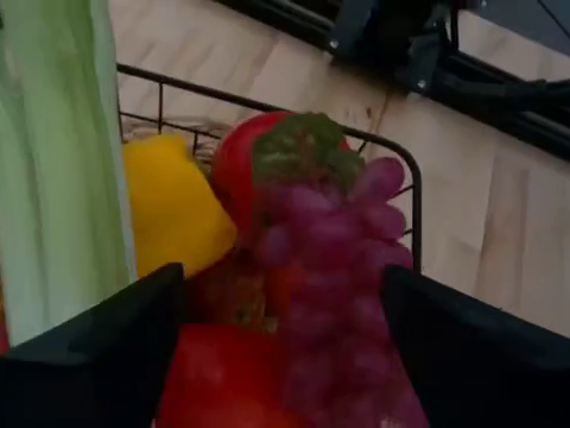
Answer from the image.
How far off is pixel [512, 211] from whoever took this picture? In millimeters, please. 410 mm
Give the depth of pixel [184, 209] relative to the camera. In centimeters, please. 14.3 cm
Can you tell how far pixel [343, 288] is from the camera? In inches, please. 5.0 in
